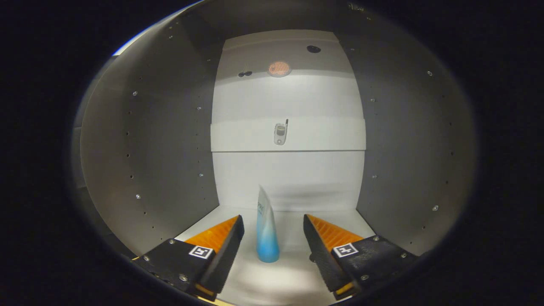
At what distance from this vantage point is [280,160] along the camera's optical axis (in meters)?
0.292

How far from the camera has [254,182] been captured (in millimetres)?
307

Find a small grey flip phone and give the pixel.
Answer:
(280,133)

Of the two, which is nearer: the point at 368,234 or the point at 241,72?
the point at 368,234

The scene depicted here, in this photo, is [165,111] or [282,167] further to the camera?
[282,167]

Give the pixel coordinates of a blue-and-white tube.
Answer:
[266,229]

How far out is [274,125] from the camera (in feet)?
0.935

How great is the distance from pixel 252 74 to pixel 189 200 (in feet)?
1.178

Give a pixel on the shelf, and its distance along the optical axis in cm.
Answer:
(238, 136), 30.1 cm

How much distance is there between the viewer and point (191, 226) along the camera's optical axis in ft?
0.707

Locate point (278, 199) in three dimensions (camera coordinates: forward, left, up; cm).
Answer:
(30.4, -0.6, -10.8)

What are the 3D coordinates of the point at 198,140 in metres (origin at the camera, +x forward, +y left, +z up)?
(0.267, 0.168, 0.045)

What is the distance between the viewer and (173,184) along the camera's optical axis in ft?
0.631

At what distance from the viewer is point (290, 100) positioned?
0.900 ft

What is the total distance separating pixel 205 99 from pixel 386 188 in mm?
425

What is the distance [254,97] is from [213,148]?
0.169 metres

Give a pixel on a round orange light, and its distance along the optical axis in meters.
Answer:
(279, 68), 0.269 meters

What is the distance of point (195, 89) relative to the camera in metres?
0.231

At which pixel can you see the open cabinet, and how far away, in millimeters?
(289, 178), 293 millimeters

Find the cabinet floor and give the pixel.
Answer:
(280,276)

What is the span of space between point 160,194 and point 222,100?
0.277 m

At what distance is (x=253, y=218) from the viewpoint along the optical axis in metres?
0.278

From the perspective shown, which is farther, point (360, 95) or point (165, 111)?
point (360, 95)
